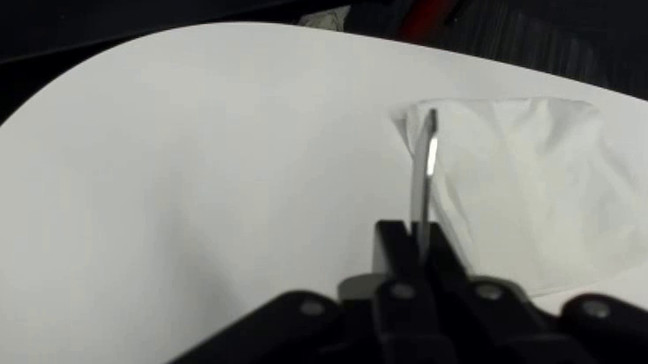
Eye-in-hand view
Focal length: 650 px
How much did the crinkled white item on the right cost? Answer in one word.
Unknown
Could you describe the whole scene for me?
A black gripper reaches in from the bottom, holding a thin, shiny, pointed metal tool upright over a smooth white surface with a rounded edge. A crinkled, thin white sheet that looks like a napkin lies on the right. The background beyond the surface is dark, with a bit of red near the top.
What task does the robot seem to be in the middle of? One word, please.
Cutting
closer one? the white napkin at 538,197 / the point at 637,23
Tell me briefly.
It's the white napkin at 538,197.
